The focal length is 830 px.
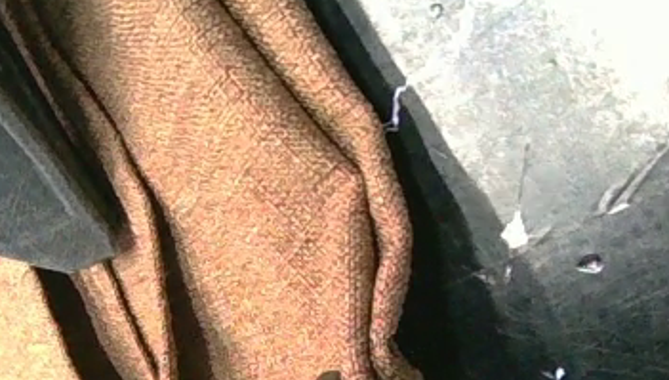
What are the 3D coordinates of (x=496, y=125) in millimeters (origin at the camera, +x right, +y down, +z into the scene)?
(26, -10, 134)

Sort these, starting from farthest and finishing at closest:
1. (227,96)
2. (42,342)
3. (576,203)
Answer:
1. (42,342)
2. (227,96)
3. (576,203)

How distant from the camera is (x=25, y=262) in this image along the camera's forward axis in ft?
0.562

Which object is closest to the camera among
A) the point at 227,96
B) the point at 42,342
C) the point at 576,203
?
the point at 576,203

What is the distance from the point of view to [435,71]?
0.138 m

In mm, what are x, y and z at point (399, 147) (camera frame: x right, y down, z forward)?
(11, -7, 144)

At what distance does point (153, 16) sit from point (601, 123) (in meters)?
0.081

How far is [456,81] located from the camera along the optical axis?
0.136 m

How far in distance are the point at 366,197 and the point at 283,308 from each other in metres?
0.029

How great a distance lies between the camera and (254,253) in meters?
0.156

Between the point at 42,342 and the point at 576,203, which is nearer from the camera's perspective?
the point at 576,203

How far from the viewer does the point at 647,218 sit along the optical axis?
0.403 ft

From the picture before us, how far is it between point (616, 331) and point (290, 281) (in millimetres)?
59

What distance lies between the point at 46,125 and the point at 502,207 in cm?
8.7

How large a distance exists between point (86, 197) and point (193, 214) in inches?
0.87

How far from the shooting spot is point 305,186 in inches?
5.77

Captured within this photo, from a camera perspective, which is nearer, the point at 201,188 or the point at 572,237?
the point at 572,237

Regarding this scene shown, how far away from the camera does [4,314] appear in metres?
0.195

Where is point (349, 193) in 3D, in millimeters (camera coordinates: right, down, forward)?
(3, 1, 142)

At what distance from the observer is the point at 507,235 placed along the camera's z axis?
0.446 ft

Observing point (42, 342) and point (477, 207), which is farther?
point (42, 342)

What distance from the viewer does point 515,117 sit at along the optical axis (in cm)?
13.2

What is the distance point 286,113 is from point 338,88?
0.034ft
